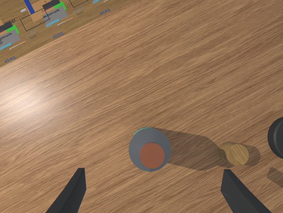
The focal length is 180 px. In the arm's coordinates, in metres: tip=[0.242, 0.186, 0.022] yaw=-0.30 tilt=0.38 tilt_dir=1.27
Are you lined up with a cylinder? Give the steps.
Cylinder: pixel (233, 153)
Going straight down, the gripper lands at: (147, 152)
Error right in the picture ≈ 0.161 m
Error up in the picture ≈ -0.017 m
Picture right, in the arm's axes = (cos(yaw), sin(yaw)) = (cos(-0.30), sin(-0.30)) = (0.955, -0.296)
Picture up, in the arm's axes = (-sin(yaw), cos(yaw)) = (0.296, 0.955)
Move = error right × picture right + error up × picture up = 0.161 × (0.955, -0.296) + (-0.017) × (0.296, 0.955) = (0.149, -0.064) m
New position = tip + move = (0.242, 0.186) + (0.149, -0.064) = (0.391, 0.122) m
Distance to move = √(0.149² + (-0.064)²) = 0.162 m
Lined up (within 0.02 m)? 0.162 ≥ 0.02, so no
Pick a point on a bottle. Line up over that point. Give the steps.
Bottle: pixel (150, 149)
Going straight down, the gripper lands at: (147, 152)
Error right in the picture ≈ 0.003 m
Error up in the picture ≈ 0.004 m
Picture right, in the arm's axes = (cos(yaw), sin(yaw)) = (cos(-0.30), sin(-0.30)) = (0.955, -0.296)
Picture up, in the arm's axes = (-sin(yaw), cos(yaw)) = (0.296, 0.955)
Move = error right × picture right + error up × picture up = 0.003 × (0.955, -0.296) + 0.004 × (0.296, 0.955) = (0.004, 0.003) m
New position = tip + move = (0.242, 0.186) + (0.004, 0.003) = (0.246, 0.189) m
Distance to move = √(0.004² + 0.003²) = 0.005 m
Lined up already (within 0.02 m)? 0.005 < 0.02, so yes
